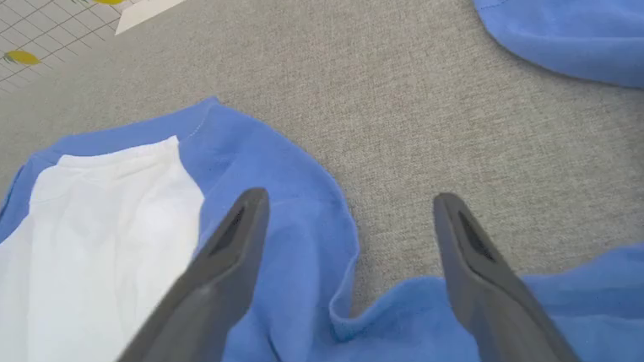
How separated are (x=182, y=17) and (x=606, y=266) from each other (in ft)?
1.115

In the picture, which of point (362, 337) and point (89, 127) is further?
point (89, 127)

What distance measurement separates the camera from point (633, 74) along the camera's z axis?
143 mm

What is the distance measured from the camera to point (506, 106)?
16.8 cm

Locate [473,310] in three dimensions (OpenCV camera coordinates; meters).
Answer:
(0.029, 0.025, 0.079)

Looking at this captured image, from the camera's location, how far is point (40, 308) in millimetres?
220

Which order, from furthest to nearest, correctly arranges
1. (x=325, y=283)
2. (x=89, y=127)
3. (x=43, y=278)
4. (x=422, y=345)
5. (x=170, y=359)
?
(x=89, y=127), (x=43, y=278), (x=325, y=283), (x=422, y=345), (x=170, y=359)

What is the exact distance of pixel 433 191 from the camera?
16.7 centimetres

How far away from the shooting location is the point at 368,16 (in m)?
0.229

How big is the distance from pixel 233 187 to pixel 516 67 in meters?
0.139

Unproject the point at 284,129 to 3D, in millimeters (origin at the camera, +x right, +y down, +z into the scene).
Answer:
(-19, -27, 217)

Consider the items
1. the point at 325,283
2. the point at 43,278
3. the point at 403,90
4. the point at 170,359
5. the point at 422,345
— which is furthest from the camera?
the point at 43,278

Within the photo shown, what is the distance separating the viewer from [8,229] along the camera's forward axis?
0.275 m

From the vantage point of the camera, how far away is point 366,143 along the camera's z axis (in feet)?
0.626

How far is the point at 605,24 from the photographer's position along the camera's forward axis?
158 millimetres

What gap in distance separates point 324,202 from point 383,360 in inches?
2.66

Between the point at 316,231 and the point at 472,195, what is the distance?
0.204ft

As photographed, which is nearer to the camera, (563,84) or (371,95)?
(563,84)

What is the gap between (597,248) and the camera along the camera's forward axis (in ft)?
0.444

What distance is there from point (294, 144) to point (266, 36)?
0.327 feet

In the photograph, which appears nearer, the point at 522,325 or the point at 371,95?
the point at 522,325

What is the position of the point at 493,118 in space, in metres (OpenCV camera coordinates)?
(0.071, -0.026, 0.169)

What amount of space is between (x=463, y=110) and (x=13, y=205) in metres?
0.290
